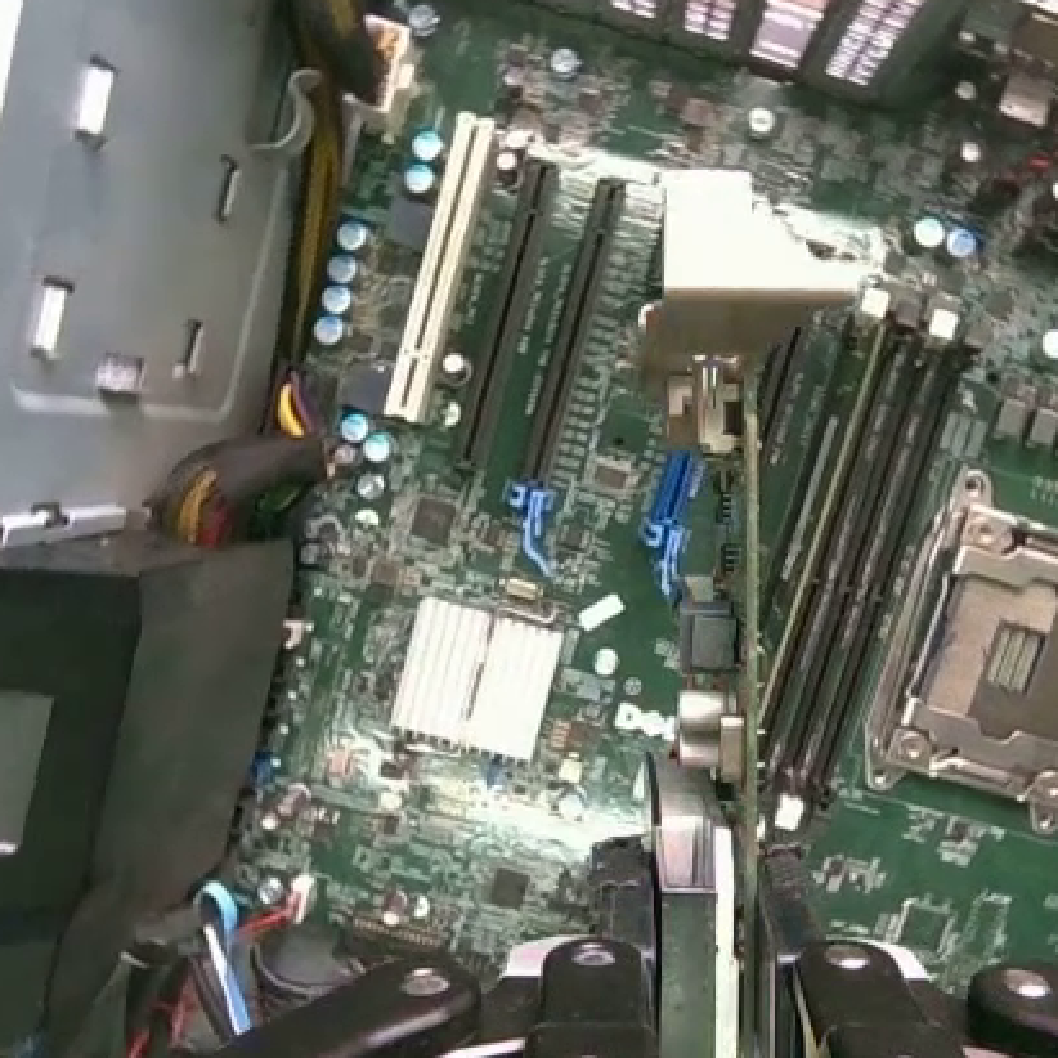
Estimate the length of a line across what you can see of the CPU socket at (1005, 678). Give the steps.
Physical size ≈ 8.3 cm
Edges: (972, 787), (1052, 529)
Size in pixels = sqrt((1052 - 972)^2 + (787 - 529)^2) = 270 px
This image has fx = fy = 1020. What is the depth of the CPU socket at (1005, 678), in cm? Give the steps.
Distance from the camera = focal length * physical size / size in pixels = 1020 * 8.3 / 270 = 31.4 cm
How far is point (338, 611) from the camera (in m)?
0.306
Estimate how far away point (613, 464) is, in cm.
30.3
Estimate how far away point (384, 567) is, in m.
0.304
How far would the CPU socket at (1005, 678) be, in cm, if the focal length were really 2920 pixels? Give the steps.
Distance from the camera = focal length * physical size / size in pixels = 2920 * 8.3 / 270 = 89.8 cm
